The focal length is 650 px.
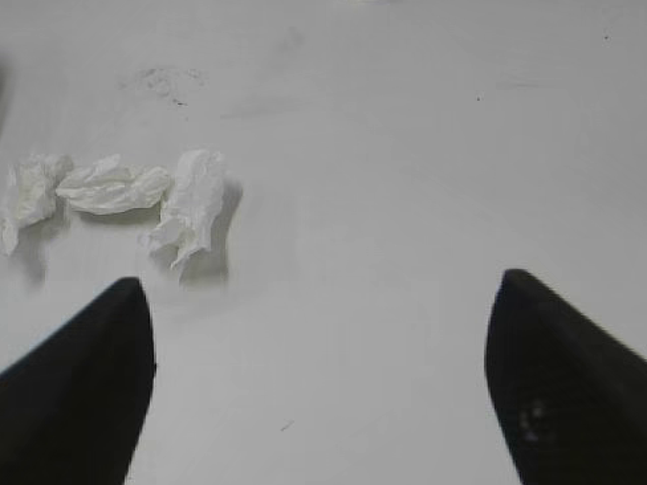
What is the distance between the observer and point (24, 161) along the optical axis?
1.420 feet

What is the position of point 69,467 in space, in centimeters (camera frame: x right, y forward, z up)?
(-3.3, 8.8, -2.9)

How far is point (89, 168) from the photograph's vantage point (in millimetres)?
425

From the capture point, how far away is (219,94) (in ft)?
1.602

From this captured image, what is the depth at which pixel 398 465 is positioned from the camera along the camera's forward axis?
33.0 centimetres

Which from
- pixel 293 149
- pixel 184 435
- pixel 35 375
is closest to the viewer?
pixel 35 375

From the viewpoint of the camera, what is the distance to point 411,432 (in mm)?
338

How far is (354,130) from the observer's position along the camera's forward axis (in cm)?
45.8

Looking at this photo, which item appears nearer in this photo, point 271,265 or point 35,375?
point 35,375

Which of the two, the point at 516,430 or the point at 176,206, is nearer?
the point at 516,430

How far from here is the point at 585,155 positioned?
429mm

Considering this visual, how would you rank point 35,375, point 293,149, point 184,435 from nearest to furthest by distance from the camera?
point 35,375, point 184,435, point 293,149

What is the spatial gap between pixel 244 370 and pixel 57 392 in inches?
11.24

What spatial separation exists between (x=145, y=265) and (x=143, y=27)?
0.783 feet

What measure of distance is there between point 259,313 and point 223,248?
0.173 feet

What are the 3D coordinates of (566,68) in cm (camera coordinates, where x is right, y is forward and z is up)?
(18.1, 47.5, 12.9)

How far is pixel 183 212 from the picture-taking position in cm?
41.0

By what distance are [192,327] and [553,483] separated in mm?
308

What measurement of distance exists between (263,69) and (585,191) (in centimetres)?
25.2

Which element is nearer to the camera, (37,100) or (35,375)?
(35,375)

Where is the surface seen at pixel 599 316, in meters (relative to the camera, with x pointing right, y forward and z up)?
(0.153, 0.366, -0.040)

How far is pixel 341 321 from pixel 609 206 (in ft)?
0.601

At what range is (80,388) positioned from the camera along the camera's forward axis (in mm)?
91
